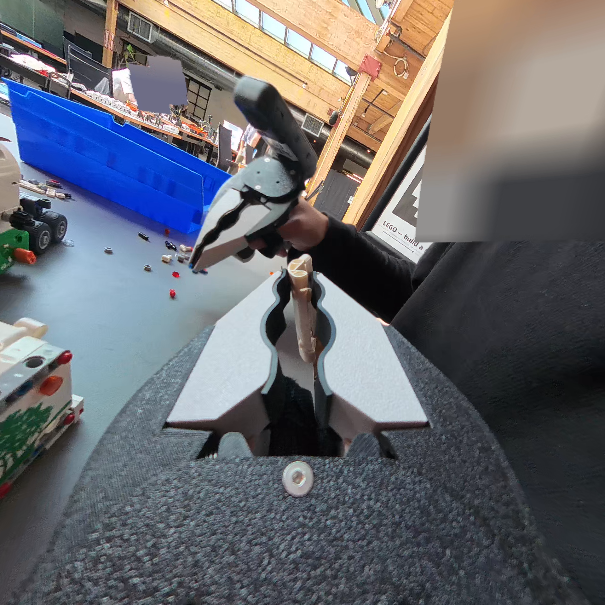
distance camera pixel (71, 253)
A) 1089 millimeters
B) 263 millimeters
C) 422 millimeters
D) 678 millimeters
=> B
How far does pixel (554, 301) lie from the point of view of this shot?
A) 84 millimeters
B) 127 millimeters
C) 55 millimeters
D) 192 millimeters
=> D
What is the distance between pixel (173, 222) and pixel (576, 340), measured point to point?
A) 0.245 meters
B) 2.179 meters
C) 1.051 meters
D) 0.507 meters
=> D
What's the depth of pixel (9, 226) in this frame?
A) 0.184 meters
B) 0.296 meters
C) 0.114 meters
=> A
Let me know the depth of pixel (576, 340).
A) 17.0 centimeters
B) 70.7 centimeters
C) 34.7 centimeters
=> A
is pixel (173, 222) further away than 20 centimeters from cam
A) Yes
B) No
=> A
